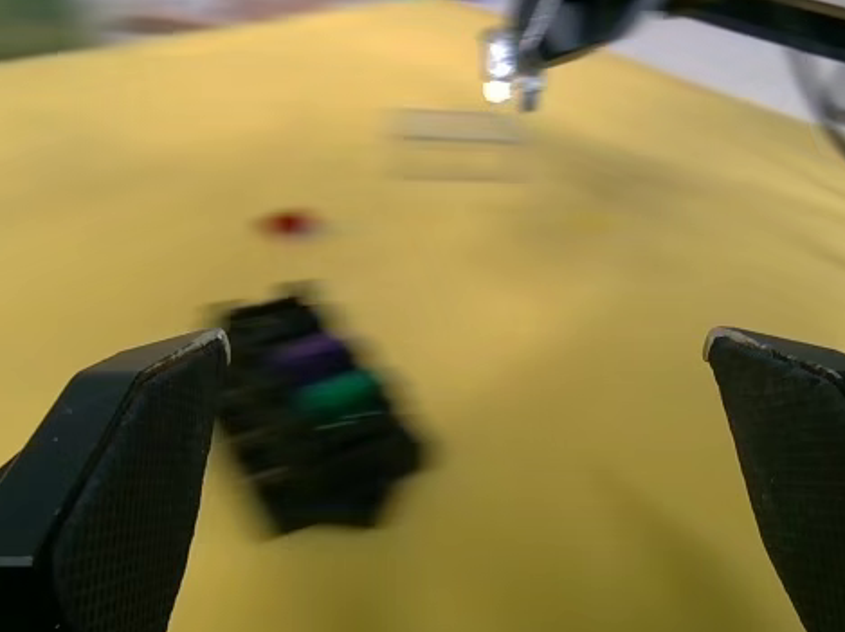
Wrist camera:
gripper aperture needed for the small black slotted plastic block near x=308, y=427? Just about 4.8 centimeters.
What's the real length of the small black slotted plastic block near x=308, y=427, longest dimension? around 7.4 centimeters
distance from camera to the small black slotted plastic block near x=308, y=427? About 18.6 centimeters from the camera.
